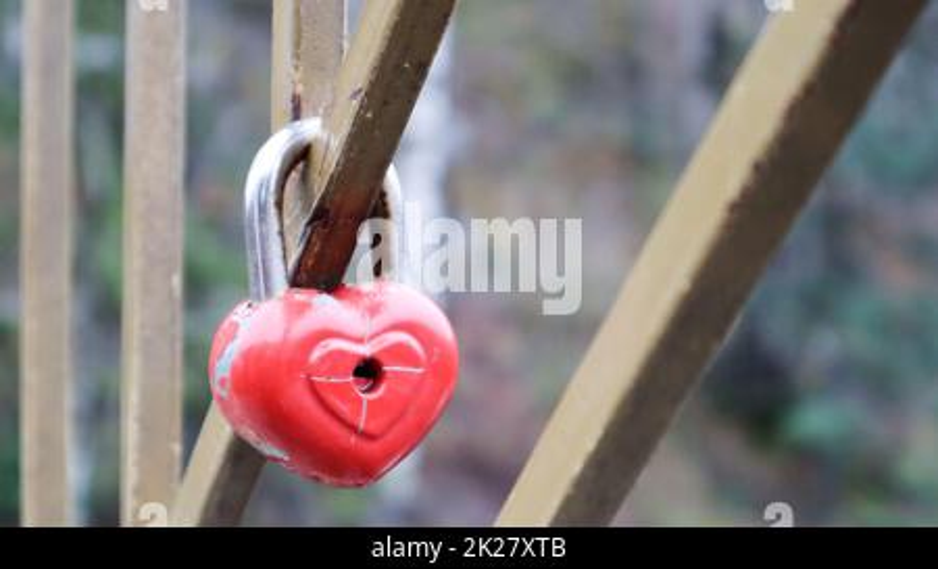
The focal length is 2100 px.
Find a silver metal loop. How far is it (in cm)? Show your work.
Location: (272, 199)
Endpoints: (251, 294), (322, 124)
Size in the image = sqrt((322 - 251)^2 + (294 - 124)^2) = 184 px
True size ≈ 4.6 cm
Distance = focal length * true size / size in the image = 2100 * 4.6 / 184 = 52.5 cm
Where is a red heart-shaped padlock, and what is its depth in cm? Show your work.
Location: (336, 378)
Endpoints: (211, 386), (457, 367)
Size in the image = sqrt((457 - 211)^2 + (386 - 367)^2) = 247 px
True size ≈ 5.9 cm
Distance = focal length * true size / size in the image = 2100 * 5.9 / 247 = 50.2 cm
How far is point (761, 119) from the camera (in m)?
0.451
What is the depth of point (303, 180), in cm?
53.1
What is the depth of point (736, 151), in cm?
45.7
